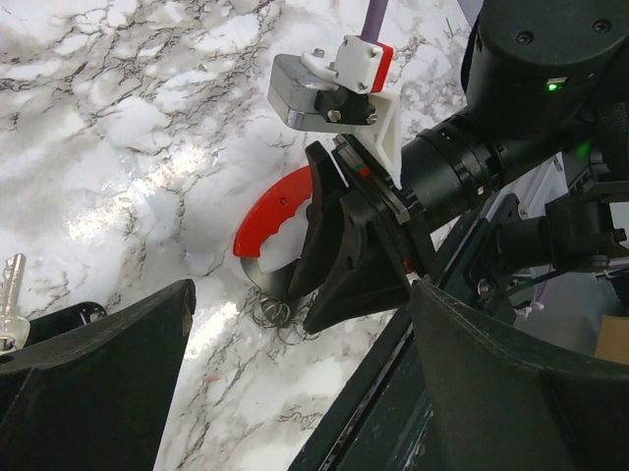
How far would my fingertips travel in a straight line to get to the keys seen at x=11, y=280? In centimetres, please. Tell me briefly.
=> Estimated at 16 centimetres.
